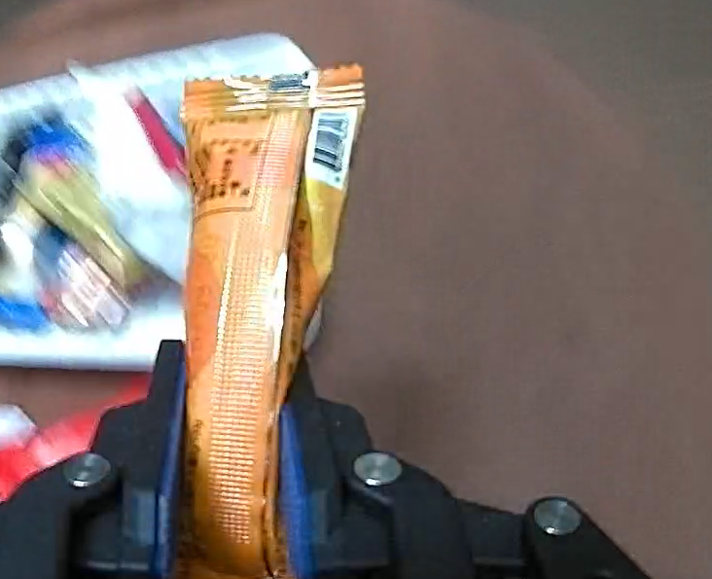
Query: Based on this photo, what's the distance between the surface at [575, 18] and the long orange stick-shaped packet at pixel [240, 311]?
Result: Around 1.23 m
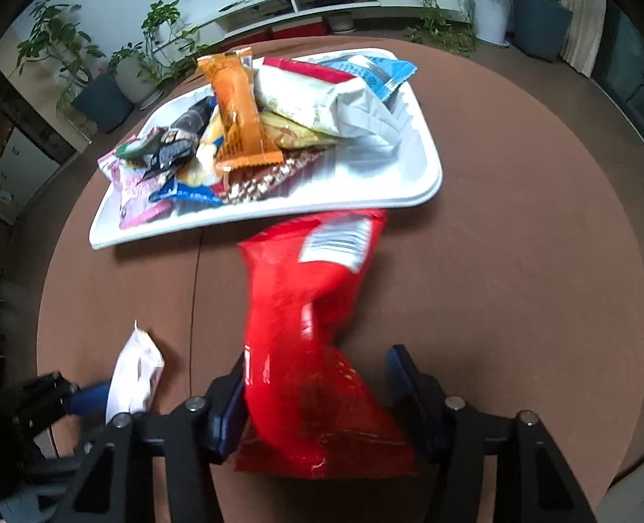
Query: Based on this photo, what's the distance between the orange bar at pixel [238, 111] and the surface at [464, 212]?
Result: Around 0.15 m
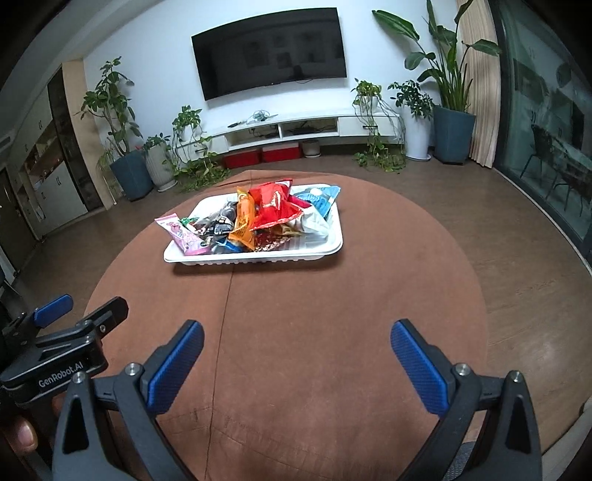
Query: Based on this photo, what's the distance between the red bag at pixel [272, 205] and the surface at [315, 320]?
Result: Around 0.17 m
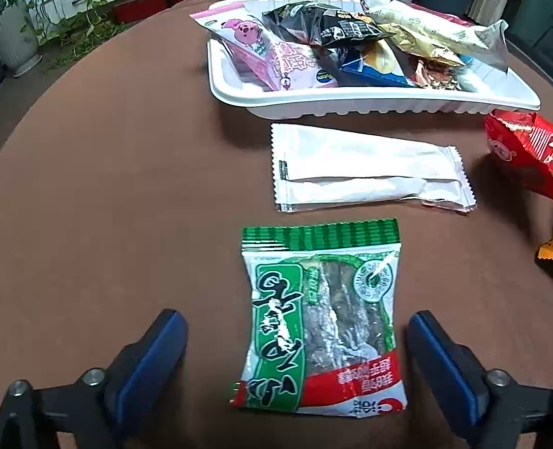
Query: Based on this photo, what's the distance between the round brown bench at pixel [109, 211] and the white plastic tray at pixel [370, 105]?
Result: Around 0.17 m
